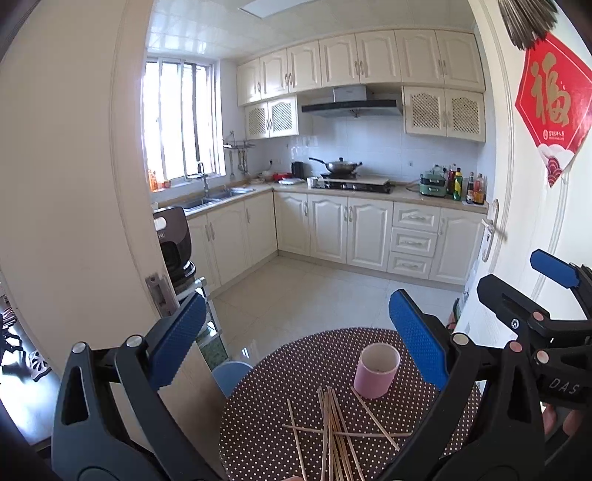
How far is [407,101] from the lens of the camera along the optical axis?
1.56 meters

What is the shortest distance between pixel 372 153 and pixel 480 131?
112.9cm

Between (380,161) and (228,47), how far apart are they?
78.26 inches

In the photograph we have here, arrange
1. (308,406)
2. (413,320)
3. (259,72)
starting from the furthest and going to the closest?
(259,72) → (308,406) → (413,320)

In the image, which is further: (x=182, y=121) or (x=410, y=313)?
(x=182, y=121)

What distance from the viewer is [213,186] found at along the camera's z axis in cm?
227.1

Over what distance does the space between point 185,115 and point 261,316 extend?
79.88 inches

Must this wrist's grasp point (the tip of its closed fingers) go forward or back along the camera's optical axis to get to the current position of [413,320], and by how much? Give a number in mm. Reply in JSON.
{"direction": "back", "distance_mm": 46}

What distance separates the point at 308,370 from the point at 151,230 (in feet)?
1.43

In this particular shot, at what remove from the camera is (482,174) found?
1416 millimetres

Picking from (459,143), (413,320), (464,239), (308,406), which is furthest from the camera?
(459,143)

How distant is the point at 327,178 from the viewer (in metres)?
2.11

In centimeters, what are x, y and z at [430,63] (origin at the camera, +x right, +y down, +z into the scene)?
(107.5, -133.1, 124.6)

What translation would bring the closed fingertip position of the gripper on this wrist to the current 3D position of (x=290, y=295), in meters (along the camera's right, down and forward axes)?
(-0.060, 0.518, 1.692)

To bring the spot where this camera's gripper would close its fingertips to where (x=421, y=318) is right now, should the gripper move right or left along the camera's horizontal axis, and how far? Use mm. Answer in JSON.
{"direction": "right", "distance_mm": 53}

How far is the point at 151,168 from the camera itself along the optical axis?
1.72 meters

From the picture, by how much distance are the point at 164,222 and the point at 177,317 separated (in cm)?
76.8

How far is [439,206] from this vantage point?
1.51 meters

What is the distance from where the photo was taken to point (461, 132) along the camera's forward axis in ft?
4.62

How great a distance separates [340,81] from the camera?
67.09 inches

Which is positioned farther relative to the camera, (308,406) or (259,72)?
(259,72)

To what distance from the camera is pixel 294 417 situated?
33.2 cm

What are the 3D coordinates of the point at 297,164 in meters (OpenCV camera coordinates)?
(-0.008, -0.723, 2.555)

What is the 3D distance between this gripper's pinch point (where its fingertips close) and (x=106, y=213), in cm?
27.8

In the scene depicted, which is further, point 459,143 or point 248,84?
point 248,84

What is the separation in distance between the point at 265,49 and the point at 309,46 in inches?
21.19

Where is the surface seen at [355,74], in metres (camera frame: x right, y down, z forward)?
(0.497, -1.326, 1.613)
